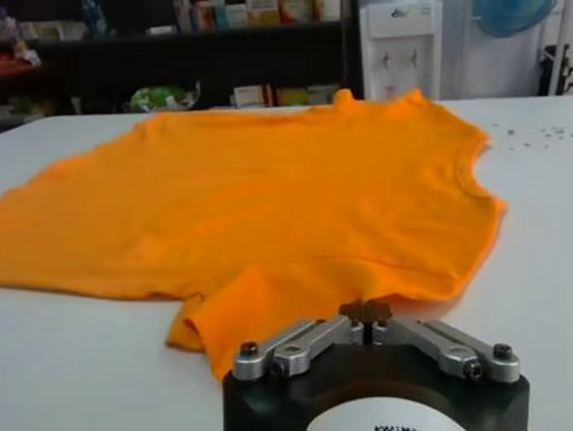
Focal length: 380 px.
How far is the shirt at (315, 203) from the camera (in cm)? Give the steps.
True size ~ 43.7 cm
Edge pixels: (56, 291), (486, 146)
Apparent size = sqrt((486 - 56)**2 + (291 - 146)**2) = 454 px
Distance from the camera = focal length * true size / apparent size = 380 * 43.7 / 454 = 36.6 cm
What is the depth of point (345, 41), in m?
1.550
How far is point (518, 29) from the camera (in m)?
1.354
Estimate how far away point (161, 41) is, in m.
1.904
